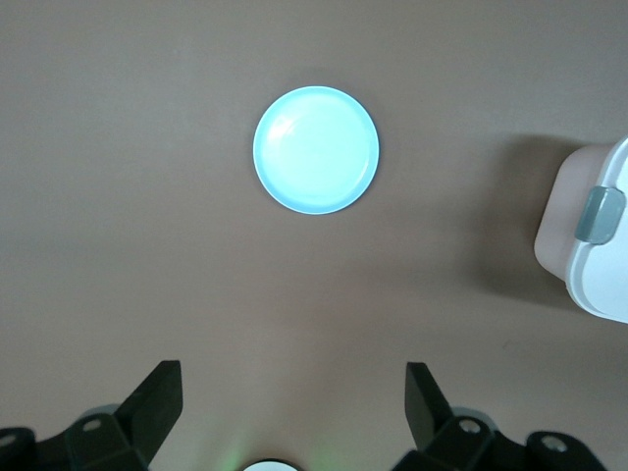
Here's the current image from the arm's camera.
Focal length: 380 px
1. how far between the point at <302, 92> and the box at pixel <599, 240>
42.2 cm
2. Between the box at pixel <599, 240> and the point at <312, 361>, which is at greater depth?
the point at <312, 361>
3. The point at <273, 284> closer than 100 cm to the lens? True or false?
true
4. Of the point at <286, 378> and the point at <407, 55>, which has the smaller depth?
the point at <407, 55>
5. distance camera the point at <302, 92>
54.8 cm
